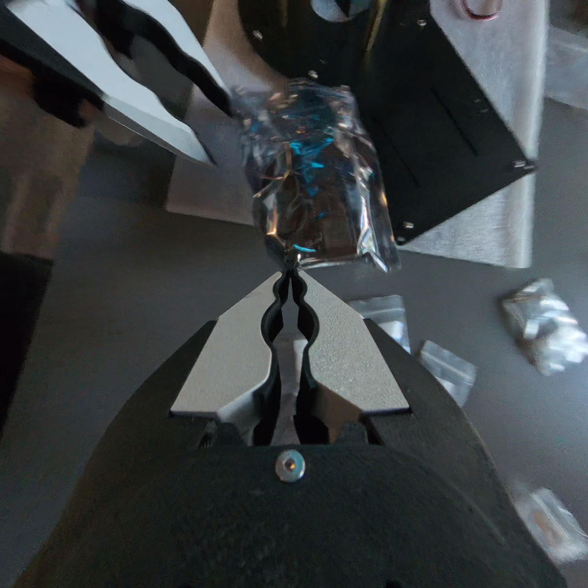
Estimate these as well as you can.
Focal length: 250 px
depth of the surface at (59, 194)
approx. 1270 mm
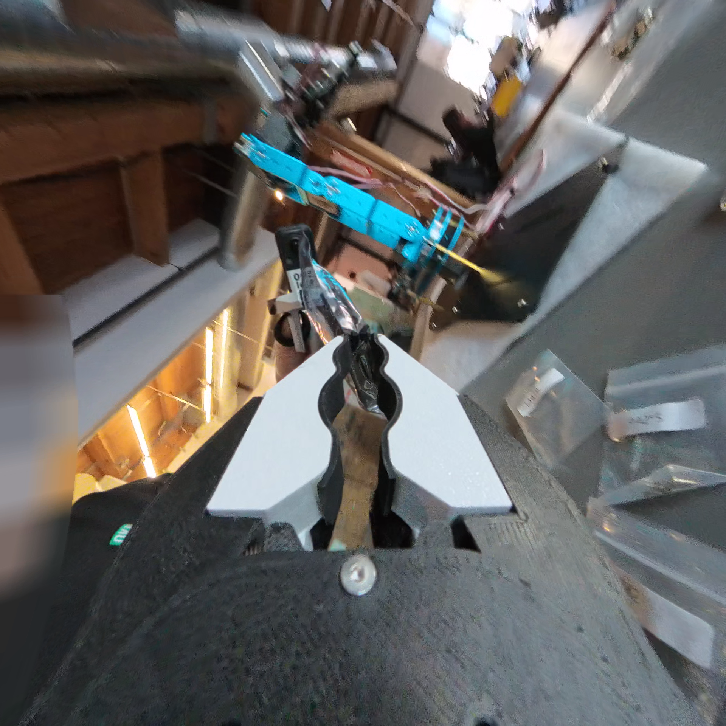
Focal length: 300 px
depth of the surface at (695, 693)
approx. 72 mm
